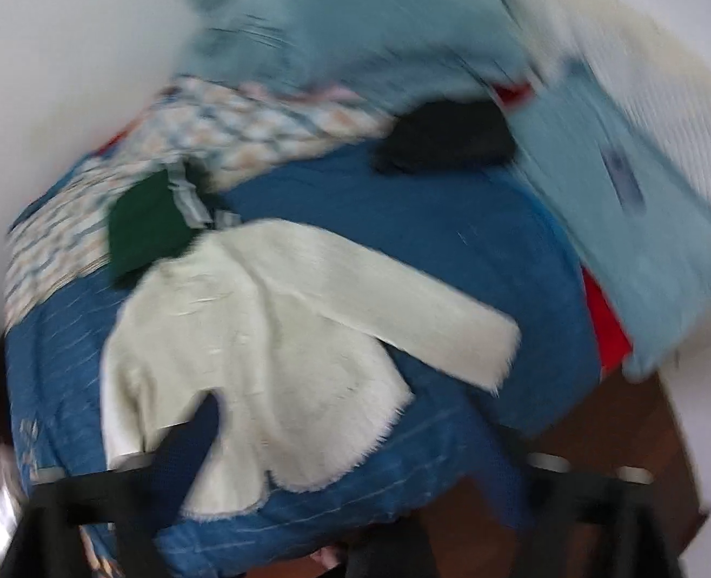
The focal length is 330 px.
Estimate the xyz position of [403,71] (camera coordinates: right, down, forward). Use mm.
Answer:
(122, -539, 687)

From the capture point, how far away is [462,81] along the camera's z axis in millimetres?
717

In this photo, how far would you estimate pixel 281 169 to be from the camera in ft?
2.467

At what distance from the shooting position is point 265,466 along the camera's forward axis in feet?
1.604

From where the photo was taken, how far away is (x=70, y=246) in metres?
0.726

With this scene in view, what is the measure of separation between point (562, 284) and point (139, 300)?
90.2cm

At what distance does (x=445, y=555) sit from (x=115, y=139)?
1.860 m

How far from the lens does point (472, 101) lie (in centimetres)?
71.3

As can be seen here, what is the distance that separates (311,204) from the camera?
2.307 ft

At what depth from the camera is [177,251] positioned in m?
0.658

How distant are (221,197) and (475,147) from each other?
607 millimetres

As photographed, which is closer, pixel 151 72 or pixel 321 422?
pixel 321 422

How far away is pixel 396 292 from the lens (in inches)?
23.58

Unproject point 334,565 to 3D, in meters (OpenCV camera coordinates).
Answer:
(-0.051, 0.802, 0.714)

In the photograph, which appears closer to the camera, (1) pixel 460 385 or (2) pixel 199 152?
(1) pixel 460 385

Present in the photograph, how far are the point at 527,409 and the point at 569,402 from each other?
9.9cm

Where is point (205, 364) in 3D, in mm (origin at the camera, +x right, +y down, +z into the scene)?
(-284, 143, 574)

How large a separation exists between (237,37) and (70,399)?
41.59 inches

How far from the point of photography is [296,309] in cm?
60.6

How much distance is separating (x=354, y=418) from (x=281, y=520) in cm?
22.3

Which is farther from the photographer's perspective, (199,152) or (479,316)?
(199,152)
